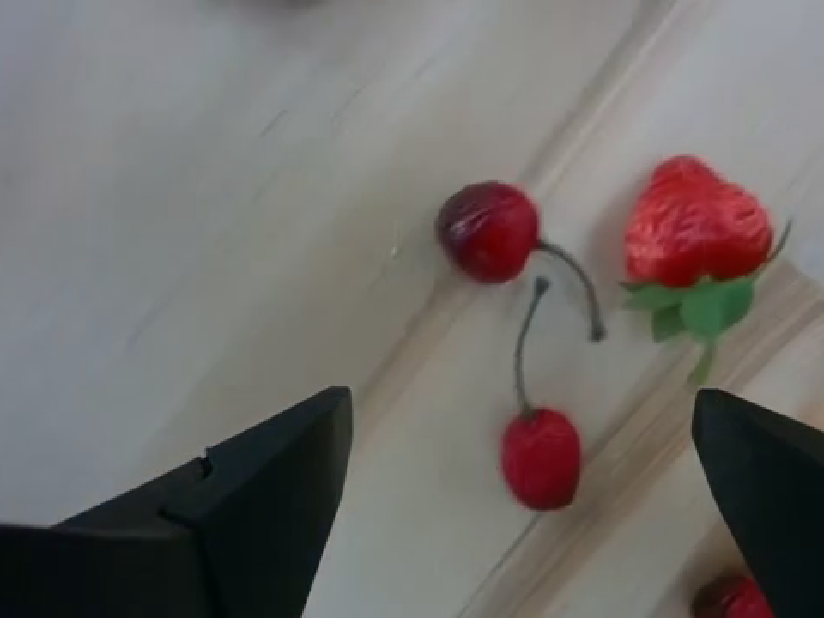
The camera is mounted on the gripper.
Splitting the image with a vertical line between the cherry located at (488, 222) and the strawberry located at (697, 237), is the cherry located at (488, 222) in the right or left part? Left
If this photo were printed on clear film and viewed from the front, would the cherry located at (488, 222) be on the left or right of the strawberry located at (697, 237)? Left
